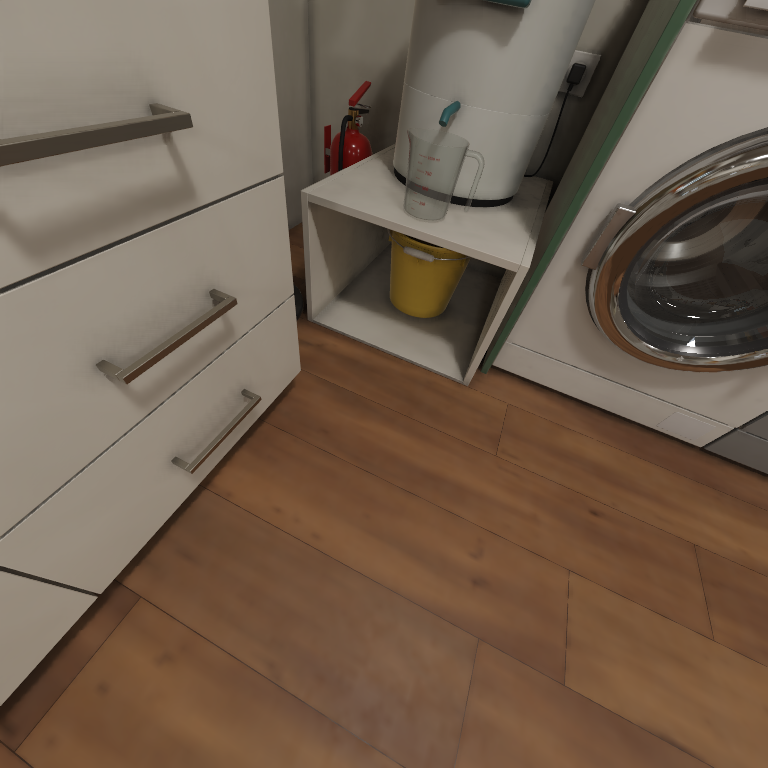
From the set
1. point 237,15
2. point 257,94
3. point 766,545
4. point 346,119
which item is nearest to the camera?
point 237,15

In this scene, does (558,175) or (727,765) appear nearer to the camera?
(727,765)

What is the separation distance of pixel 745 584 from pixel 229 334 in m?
1.127

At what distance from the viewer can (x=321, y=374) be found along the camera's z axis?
0.895 m

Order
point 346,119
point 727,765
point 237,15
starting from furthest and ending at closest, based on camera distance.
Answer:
point 346,119 → point 727,765 → point 237,15

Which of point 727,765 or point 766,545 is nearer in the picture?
point 727,765

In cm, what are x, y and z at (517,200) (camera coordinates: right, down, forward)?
(37.3, -51.3, 90.4)

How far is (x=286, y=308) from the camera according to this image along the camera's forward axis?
0.602 m

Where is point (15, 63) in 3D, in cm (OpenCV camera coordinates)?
(-23.1, -20.1, 20.3)

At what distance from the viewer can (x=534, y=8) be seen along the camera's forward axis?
57.0cm

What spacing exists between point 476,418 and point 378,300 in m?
0.539

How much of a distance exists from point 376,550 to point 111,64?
2.322 feet

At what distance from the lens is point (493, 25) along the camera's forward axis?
0.588 meters

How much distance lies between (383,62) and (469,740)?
167.3 centimetres

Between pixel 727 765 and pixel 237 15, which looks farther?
pixel 727 765

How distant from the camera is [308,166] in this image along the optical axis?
134.5cm

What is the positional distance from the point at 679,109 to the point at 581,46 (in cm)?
58.5

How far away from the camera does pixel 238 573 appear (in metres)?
0.573

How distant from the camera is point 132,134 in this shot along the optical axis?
0.243 metres

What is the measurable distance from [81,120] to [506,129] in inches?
30.08

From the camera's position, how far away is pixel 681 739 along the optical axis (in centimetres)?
51.1

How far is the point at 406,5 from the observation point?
3.089 ft

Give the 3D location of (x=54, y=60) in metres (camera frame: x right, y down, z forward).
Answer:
(-0.221, -0.217, 0.217)
